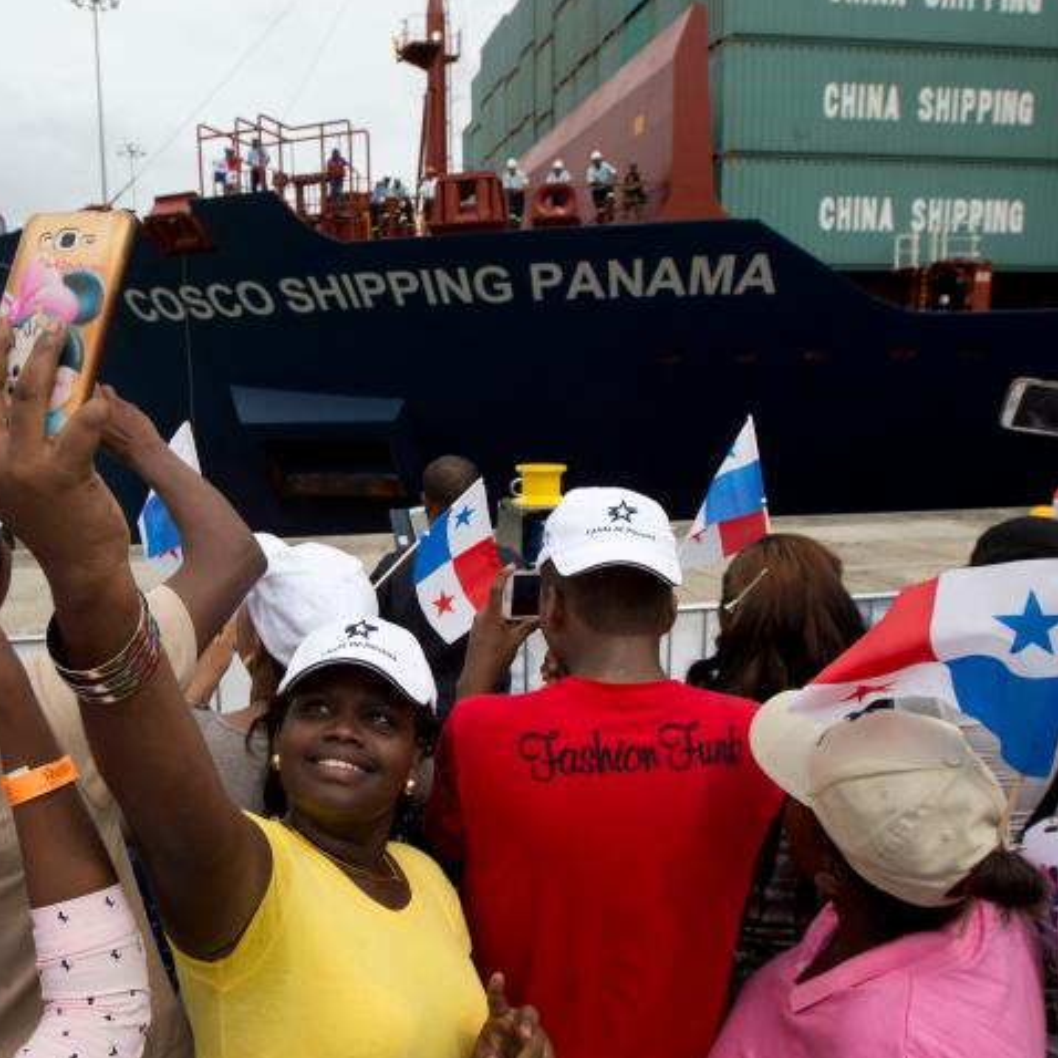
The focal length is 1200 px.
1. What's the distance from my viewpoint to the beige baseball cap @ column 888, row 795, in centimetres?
It's roughly 97.3 cm from the lens.
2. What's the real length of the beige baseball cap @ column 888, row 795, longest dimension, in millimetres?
221 mm or so.
